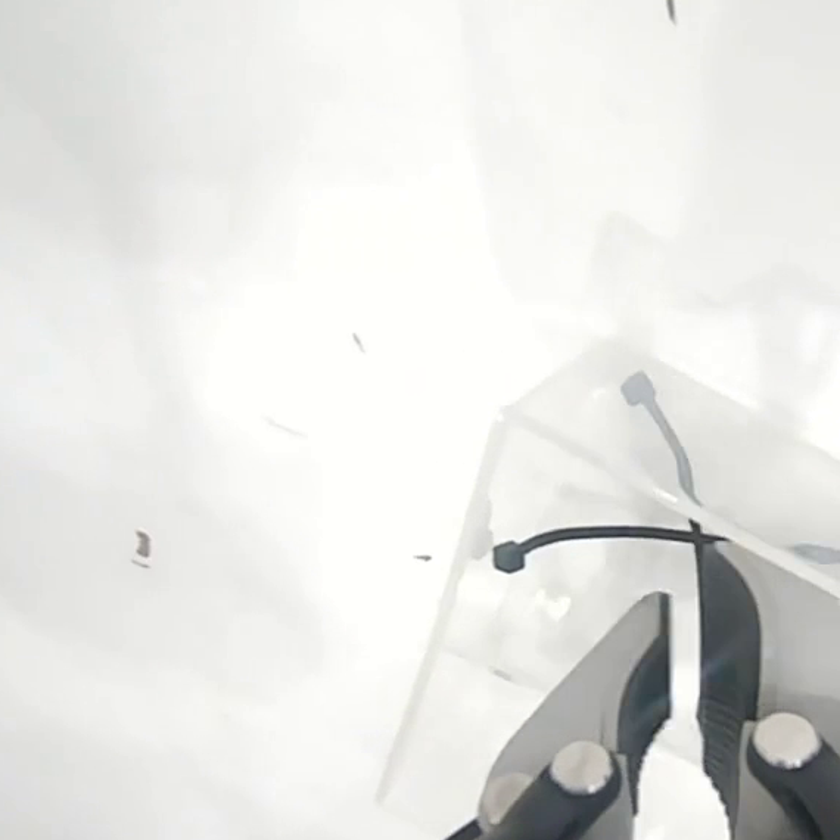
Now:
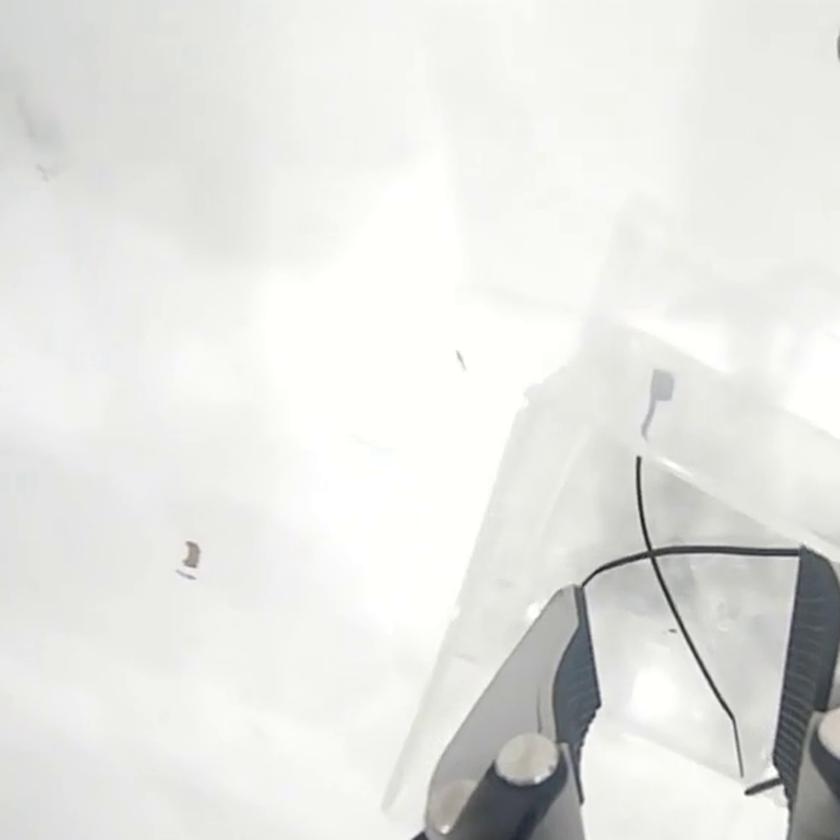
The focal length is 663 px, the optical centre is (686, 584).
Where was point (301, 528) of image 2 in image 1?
[239, 514]
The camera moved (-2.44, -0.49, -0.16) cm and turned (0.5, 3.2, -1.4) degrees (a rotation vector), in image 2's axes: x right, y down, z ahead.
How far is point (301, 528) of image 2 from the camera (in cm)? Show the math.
Match in image 1: (239, 514)
Lens distortion: small
Corrected for the turn = (239, 514) rotated by (-0.5, -3.2, 1.4) degrees = (185, 505)
Parallax in x = 185 - 301 = -116 px
Pixels from centre = 185 - 686 = -501 px
Depth = (focal length * move right - pixels from centre * move ahead) / parallax = (663 * (-2.44) - (-501) * (-0.16)) / (-116) = (-1617.72 - 80.16) / (-116) = -1697.88 / (-116) = 14.6 cm
